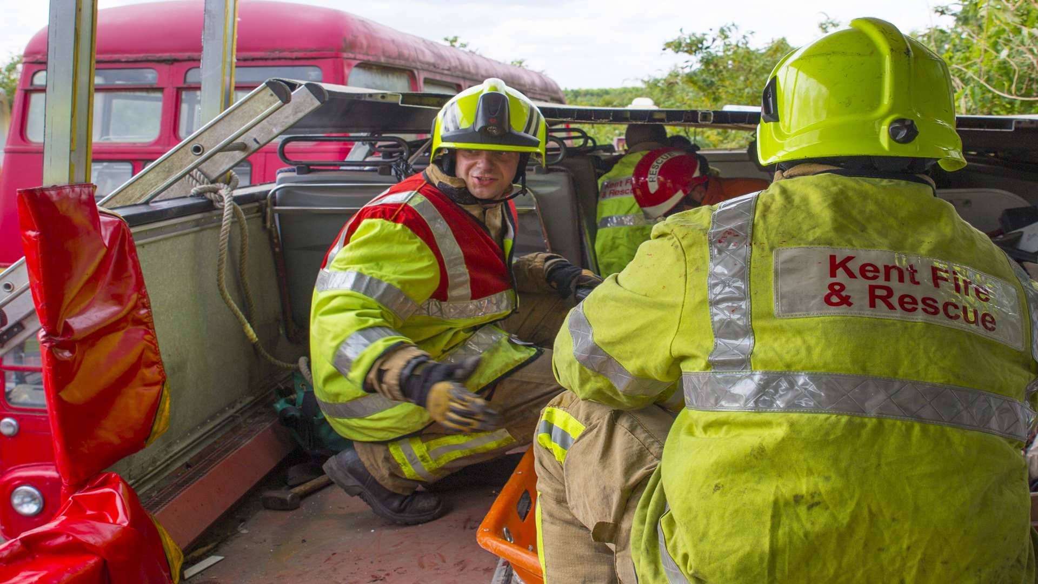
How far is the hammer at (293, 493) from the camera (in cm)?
289.3
